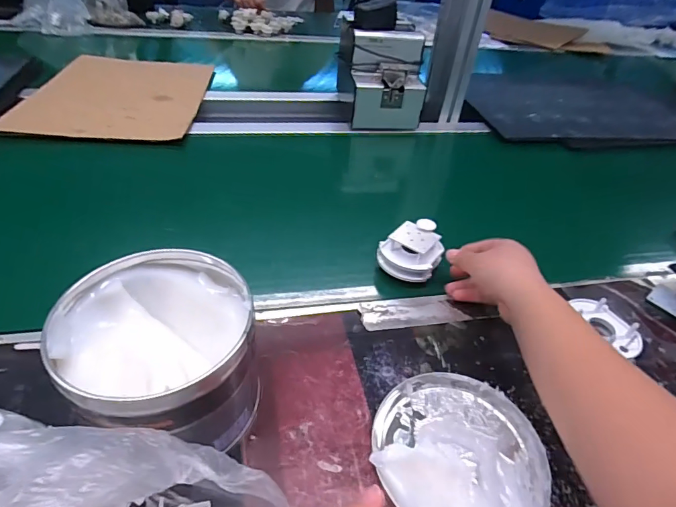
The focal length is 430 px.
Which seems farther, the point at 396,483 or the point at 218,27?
the point at 218,27

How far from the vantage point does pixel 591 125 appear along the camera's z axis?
34.94 inches

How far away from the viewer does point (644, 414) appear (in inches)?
10.28

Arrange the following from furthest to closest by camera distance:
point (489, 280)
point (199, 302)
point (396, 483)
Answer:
point (489, 280) > point (199, 302) > point (396, 483)

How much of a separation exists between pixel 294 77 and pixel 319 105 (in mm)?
991

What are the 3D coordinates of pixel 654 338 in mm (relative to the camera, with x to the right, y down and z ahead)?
(324, 87, 445)

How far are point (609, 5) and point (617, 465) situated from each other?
213.7 centimetres

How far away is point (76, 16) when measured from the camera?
3.287 feet

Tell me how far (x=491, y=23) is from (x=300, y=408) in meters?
1.534

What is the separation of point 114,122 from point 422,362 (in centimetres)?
62.1

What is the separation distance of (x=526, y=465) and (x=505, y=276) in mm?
149

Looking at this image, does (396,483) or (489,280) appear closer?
(396,483)

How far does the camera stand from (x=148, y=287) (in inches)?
13.09

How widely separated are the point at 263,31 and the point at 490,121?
70.2 centimetres

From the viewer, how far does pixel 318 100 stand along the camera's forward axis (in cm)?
87.9

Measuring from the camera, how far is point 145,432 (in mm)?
234

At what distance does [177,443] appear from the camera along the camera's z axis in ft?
0.808

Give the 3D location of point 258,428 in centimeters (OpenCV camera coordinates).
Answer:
(-6.1, 13.5, 33.5)

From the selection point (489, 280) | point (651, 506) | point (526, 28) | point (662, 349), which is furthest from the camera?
point (526, 28)

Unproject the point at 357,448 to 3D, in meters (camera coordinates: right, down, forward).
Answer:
(0.015, 0.149, 0.331)

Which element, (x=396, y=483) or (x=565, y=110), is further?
(x=565, y=110)

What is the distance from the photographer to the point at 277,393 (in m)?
0.358

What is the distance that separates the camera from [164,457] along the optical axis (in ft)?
0.769
